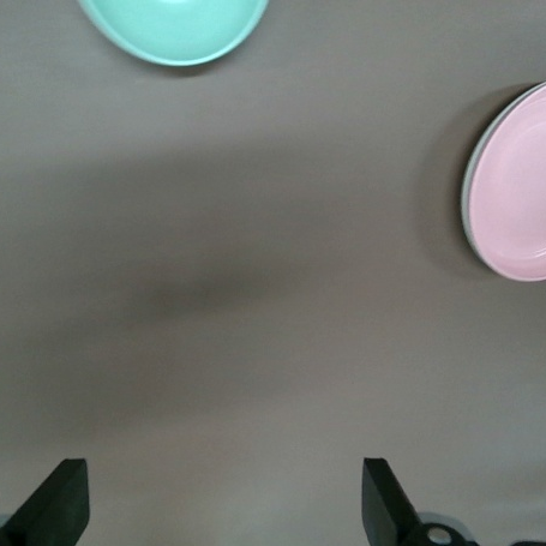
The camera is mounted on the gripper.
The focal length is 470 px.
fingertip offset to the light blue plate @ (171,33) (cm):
5.5 to the left, 24.5 up and 21.4 forward
